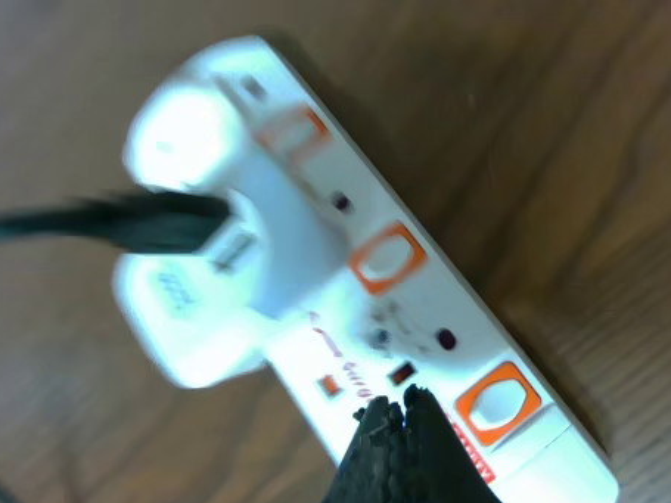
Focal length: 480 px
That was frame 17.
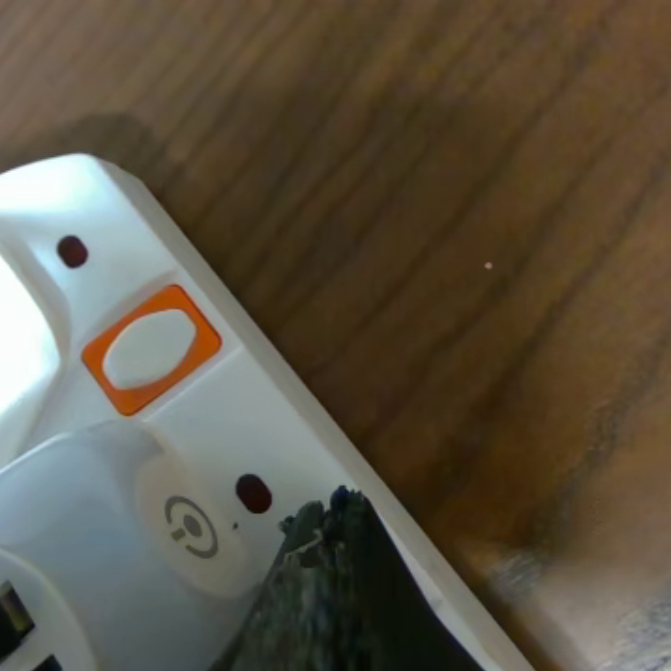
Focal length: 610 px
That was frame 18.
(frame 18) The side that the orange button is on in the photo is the left.
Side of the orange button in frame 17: right.
